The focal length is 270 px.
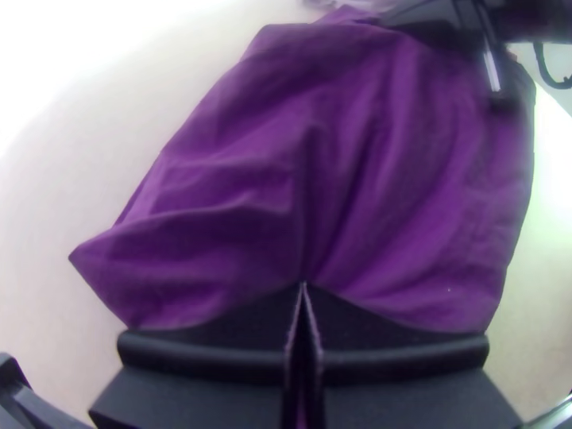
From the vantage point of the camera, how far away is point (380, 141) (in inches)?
4.76

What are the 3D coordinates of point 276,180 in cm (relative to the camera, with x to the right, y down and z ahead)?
(-0.4, -1.3, 10.8)

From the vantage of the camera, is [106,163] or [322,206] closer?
[322,206]

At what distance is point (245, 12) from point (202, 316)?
33.0 cm

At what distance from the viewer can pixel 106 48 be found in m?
0.239

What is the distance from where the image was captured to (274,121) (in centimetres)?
12.1

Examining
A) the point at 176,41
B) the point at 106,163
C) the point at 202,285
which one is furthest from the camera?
the point at 176,41

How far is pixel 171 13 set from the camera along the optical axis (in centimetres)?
27.0

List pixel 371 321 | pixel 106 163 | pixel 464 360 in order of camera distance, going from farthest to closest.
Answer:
pixel 106 163
pixel 371 321
pixel 464 360

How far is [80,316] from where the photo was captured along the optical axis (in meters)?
0.122

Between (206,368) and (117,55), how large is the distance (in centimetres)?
33.3

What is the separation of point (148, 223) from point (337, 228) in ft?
0.254

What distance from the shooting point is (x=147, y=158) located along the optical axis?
169mm

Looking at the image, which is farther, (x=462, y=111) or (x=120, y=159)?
(x=120, y=159)

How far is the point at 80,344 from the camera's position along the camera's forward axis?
11.5 cm

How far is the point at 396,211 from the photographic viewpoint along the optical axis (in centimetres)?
11.3

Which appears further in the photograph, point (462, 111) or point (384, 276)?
point (462, 111)

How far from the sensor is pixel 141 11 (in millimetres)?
284

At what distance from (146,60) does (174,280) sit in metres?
0.238

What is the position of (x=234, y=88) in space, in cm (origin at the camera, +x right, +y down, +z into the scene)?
(-2.5, -6.1, 12.2)

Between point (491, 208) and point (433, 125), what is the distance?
0.053 metres

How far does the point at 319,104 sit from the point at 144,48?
0.239 m

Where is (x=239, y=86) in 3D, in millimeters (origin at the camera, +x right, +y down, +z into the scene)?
(-23, -62, 122)
